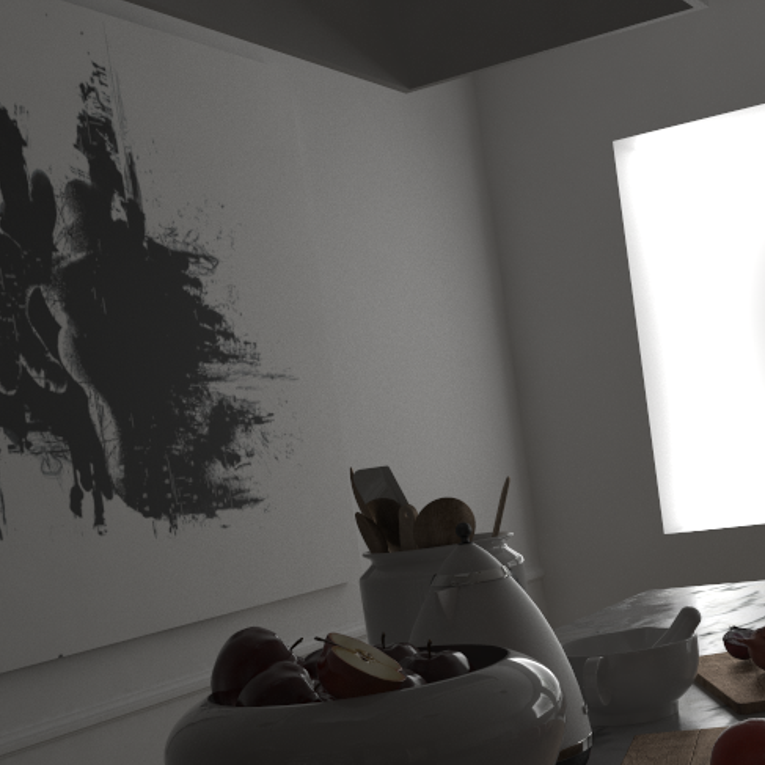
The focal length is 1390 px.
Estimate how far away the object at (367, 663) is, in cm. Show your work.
Edges: (319, 676), (407, 676)
Real size: about 5.6 cm
Size in the image = 407 - 319 = 88 px
Distance from the camera = focal length * real size / size in the image = 1390 * 5.6 / 88 = 88.5 cm
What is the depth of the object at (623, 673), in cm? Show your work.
Edges: (567, 658), (701, 618)
Real size: about 14.6 cm
Size in the image = sqrt((701 - 567)^2 + (658 - 618)^2) = 140 px
Distance from the camera = focal length * real size / size in the image = 1390 * 14.6 / 140 = 145.0 cm
